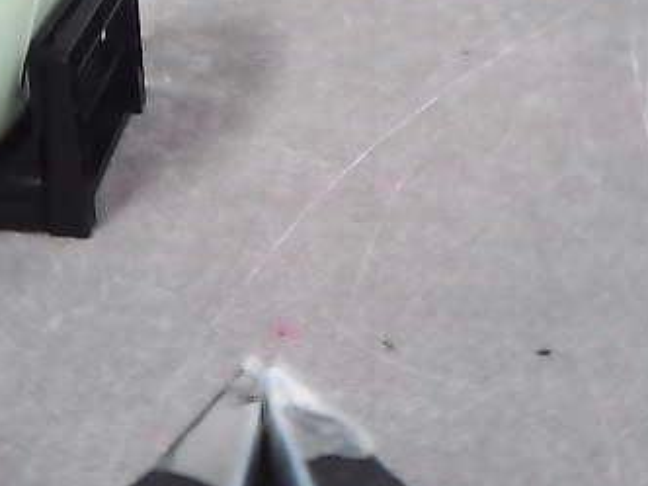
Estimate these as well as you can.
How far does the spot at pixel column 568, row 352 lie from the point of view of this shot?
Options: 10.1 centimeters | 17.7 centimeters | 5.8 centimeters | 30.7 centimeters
30.7 centimeters

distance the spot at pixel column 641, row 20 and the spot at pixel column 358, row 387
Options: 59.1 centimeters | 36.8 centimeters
36.8 centimeters

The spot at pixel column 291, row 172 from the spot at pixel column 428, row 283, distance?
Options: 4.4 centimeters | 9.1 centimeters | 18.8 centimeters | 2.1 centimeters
9.1 centimeters

